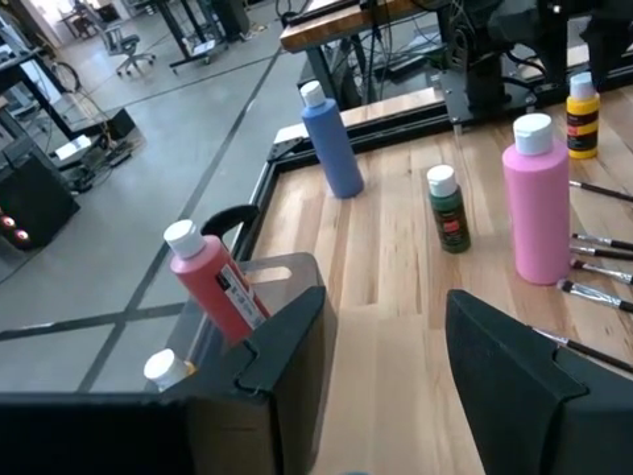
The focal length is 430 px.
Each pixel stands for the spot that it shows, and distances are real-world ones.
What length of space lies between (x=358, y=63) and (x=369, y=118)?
217.1cm

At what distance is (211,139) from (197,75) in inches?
86.82

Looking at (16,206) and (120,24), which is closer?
(16,206)

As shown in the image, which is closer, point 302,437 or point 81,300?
point 302,437

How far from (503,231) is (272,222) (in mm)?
336

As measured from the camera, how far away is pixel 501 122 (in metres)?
0.631

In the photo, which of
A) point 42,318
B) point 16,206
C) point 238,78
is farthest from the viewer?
point 238,78

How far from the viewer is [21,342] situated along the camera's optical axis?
90.69 inches

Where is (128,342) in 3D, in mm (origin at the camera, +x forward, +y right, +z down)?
(1971, -837, 471)

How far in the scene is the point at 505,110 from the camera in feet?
2.026

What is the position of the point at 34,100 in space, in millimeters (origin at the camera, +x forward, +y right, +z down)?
(4035, -2528, -1231)

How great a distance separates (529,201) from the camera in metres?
0.336

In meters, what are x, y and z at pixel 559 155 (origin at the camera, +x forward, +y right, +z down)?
(0.315, 0.188, -0.064)

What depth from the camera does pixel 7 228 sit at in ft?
9.915

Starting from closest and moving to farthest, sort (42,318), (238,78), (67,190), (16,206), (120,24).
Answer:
(42,318) → (16,206) → (67,190) → (238,78) → (120,24)

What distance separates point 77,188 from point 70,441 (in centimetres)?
414.3

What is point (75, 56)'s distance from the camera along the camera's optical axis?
5750mm

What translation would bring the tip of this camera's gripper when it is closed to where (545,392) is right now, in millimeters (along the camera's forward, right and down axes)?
(-49, 14, 2)

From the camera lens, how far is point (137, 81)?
5.843 metres

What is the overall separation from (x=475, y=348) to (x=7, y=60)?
458.4cm

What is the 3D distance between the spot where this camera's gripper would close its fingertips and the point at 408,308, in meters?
0.341

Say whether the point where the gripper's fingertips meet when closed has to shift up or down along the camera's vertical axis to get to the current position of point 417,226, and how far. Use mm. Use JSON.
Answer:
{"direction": "up", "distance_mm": 34}

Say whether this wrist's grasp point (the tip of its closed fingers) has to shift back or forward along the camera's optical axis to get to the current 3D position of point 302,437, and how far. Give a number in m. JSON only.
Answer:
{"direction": "back", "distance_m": 0.028}

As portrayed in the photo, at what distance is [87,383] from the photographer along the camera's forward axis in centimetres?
186.1

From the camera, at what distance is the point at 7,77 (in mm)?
3546

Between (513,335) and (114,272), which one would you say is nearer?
(513,335)

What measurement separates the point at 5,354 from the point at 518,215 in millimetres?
2658
